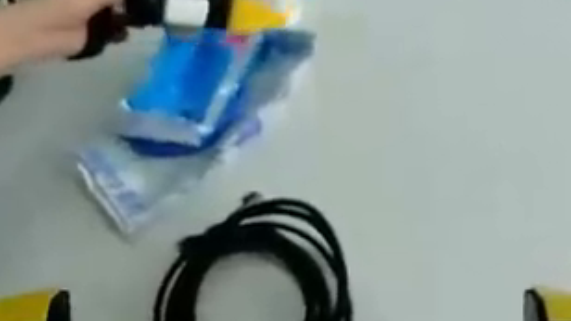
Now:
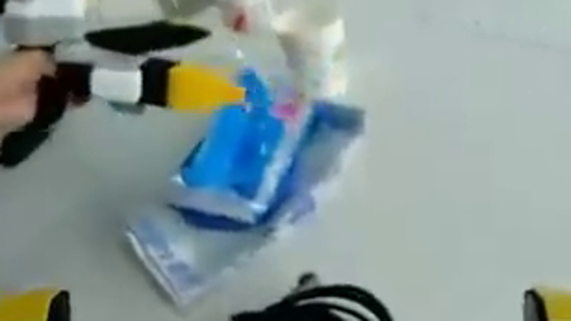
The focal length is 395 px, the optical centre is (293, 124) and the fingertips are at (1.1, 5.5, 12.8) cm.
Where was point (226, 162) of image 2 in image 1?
[173, 89]
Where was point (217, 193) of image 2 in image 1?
[165, 118]
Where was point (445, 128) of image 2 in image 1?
[398, 53]
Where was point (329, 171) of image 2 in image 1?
[277, 94]
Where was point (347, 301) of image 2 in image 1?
[291, 218]
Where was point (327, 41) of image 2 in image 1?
out of view
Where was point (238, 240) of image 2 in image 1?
[185, 164]
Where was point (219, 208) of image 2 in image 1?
[167, 134]
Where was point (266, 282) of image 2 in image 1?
[210, 204]
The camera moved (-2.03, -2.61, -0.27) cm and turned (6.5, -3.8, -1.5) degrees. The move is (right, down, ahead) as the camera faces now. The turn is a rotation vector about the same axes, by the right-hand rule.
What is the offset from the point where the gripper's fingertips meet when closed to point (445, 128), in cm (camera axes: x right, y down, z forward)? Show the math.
Match in image 1: (398, 53)
Lens distortion: too large to triangulate
Estimated depth ≈ 32.1 cm
Right of the camera ≈ 13.1 cm
Down from the camera ≈ 0.4 cm
From the fingertips = (right, down, depth) − fingertips = (13.1, 0.4, 32.1) − (1.1, 5.5, 12.8) = (12.0, -5.1, 19.3) cm
Between the fingers? no
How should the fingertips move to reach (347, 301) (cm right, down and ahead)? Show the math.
Match in image 1: (291, 218)
Lens distortion: too large to triangulate
Estimated depth ≈ 22.3 cm
Right of the camera ≈ 3.3 cm
Down from the camera ≈ 10.9 cm
From the fingertips = (right, down, depth) − fingertips = (3.3, 10.9, 22.3) − (1.1, 5.5, 12.8) = (2.2, 5.4, 9.5) cm
Between the fingers? no
